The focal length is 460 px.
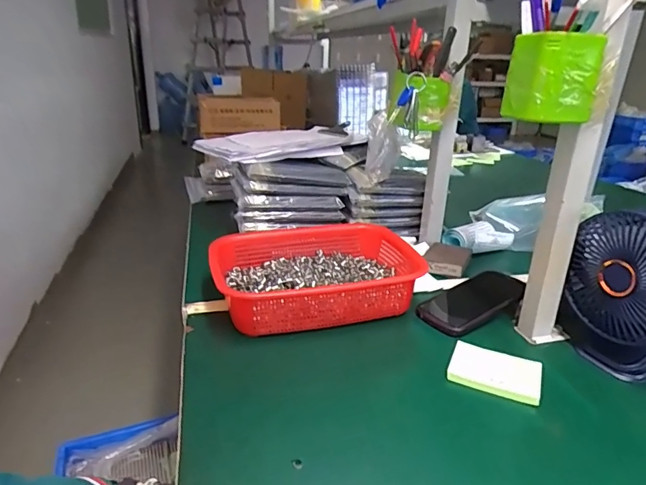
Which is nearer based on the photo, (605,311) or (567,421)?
(567,421)

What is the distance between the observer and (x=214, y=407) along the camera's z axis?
49.1 centimetres

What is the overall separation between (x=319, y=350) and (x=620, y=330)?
35.1 cm

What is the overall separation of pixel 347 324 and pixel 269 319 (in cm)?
11.0

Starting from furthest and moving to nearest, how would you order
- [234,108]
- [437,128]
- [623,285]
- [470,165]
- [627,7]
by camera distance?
[470,165], [234,108], [437,128], [623,285], [627,7]

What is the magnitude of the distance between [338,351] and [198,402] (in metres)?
0.179

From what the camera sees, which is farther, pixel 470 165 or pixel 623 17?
pixel 470 165

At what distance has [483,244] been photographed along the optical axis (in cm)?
84.1

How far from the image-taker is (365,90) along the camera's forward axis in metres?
1.955

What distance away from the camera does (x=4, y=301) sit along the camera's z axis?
187.5 cm

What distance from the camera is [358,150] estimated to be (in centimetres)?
92.7

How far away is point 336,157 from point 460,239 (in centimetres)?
28.5

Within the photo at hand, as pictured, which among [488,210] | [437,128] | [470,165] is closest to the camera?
[437,128]

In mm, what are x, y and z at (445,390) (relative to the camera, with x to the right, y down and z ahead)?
(138, 167, 511)

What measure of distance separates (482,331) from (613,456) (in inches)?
8.37

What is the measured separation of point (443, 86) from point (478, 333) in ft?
1.272

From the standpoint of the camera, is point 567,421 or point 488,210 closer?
point 567,421

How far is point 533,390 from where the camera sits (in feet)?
1.615

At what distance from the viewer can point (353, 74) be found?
1.942 meters

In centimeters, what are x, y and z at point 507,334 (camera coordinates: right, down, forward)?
(25.0, 12.5, 61.7)

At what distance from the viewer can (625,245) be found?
516mm

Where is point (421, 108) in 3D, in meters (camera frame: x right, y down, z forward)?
(0.158, -0.216, 0.733)

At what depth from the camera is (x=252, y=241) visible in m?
0.721
